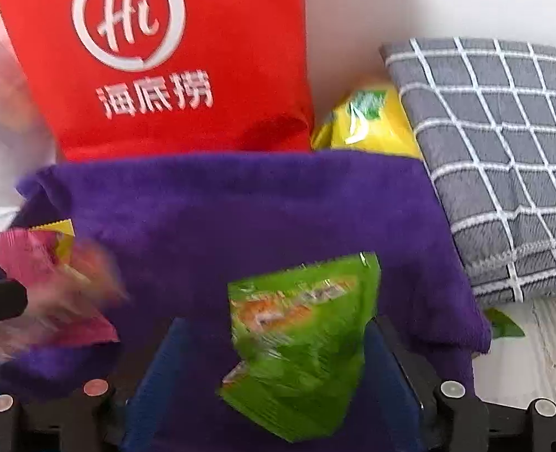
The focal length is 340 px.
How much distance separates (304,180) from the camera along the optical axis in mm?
247

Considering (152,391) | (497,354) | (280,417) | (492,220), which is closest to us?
(152,391)

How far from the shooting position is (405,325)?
175mm

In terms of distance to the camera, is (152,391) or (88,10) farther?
(88,10)

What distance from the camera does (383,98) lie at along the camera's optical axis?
0.845 ft

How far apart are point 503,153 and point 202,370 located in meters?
0.25

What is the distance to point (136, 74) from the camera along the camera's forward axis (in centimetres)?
20.9

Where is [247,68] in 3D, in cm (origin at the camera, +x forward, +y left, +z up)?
(20.5, 2.0, 10.3)

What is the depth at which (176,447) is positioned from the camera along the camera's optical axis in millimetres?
134

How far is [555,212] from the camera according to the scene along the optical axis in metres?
0.18

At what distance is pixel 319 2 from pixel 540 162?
0.23 m

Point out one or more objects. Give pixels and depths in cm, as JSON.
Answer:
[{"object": "green triangular packet", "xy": [301, 344], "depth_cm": 12.3}, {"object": "yellow packet", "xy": [365, 123], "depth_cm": 24.8}, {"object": "folded grey checked cloth", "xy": [534, 167], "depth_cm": 20.6}]

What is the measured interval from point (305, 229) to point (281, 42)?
0.415 feet

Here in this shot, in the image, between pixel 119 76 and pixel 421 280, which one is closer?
pixel 421 280

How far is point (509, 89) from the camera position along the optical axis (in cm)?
23.0

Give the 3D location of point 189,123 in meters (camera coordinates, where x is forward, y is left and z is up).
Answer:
(0.238, 0.065, 0.076)

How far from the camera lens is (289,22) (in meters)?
0.18

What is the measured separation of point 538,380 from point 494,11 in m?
0.32
